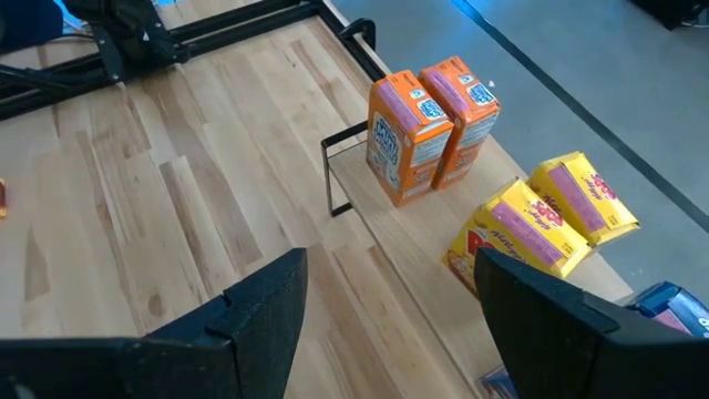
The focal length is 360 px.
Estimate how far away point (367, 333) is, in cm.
47.4
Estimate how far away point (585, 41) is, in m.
2.086
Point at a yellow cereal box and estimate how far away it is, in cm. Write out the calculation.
Pixel: (567, 182)
Edge pixels: (547, 161), (621, 234)
Size in the image = √((621 − 547)² + (234 − 161)²) = 104 px
True size ≈ 7.3 cm
Depth = focal length × true size ÷ size in the image = 360 × 7.3 ÷ 104 = 25.3 cm
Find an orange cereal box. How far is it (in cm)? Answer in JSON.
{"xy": [410, 122], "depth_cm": 29.5}
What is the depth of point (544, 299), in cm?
7.1
